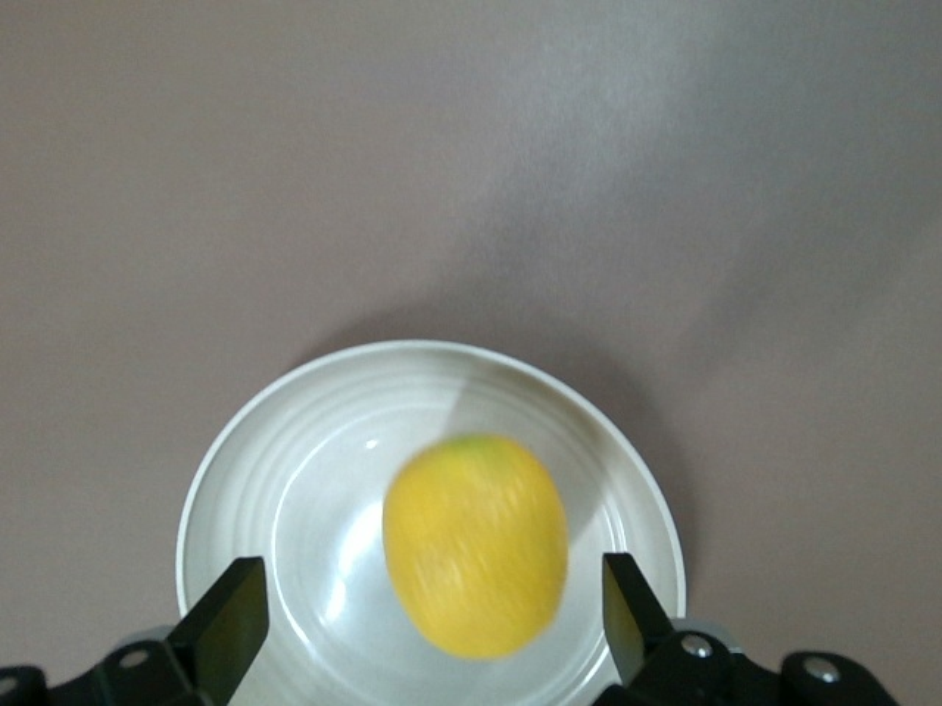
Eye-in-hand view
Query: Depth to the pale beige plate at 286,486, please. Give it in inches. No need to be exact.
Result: about 10in
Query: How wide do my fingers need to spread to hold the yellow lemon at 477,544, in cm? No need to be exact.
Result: about 6cm
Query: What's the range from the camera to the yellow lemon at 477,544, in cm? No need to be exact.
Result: about 18cm
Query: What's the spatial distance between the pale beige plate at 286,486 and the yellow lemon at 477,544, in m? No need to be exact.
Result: about 0.10m
